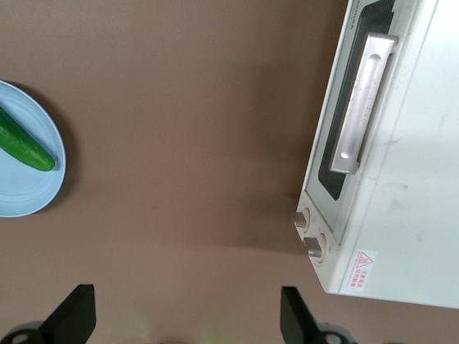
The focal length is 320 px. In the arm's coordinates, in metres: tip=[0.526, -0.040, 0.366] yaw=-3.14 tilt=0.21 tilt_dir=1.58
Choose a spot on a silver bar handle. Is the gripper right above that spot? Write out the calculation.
Silver bar handle: pixel (380, 46)
Where the gripper would land: (208, 134)
Offset right in the image ≈ 0.163 m
Offset up in the image ≈ 0.118 m
Image right, in the arm's axes = (cos(yaw), sin(yaw)) = (cos(-3.14), sin(-3.14)) = (-1.000, -0.002)
Image up, in the arm's axes = (-sin(yaw), cos(yaw)) = (0.002, -1.000)
Move = offset right × image right + offset up × image up = 0.163 × (-1.000, -0.002) + 0.118 × (0.002, -1.000) = (-0.163, -0.118) m
Goal = tip + move = (0.526, -0.040) + (-0.163, -0.118) = (0.363, -0.158) m
Distance to move = √((-0.163)² + (-0.118)²) = 0.201 m
Lined up (within 0.02 m)? 0.201 ≥ 0.02, so no
